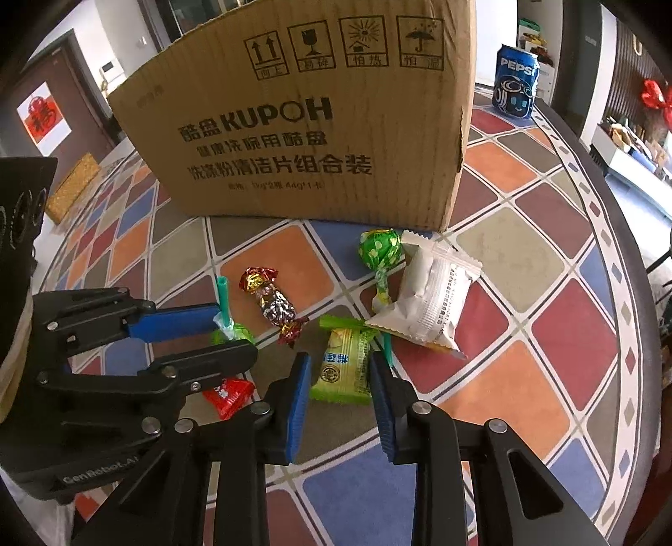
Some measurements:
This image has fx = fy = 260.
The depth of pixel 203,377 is 95 millimeters.
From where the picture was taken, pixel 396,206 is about 145 millimeters away.
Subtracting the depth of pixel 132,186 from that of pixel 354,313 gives -172 millimeters.
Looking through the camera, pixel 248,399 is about 125 millimeters away.
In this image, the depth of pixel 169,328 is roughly 118 millimeters.
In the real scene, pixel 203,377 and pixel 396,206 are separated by 136 millimeters, point to point.
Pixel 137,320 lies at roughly 106 millimeters from the camera.
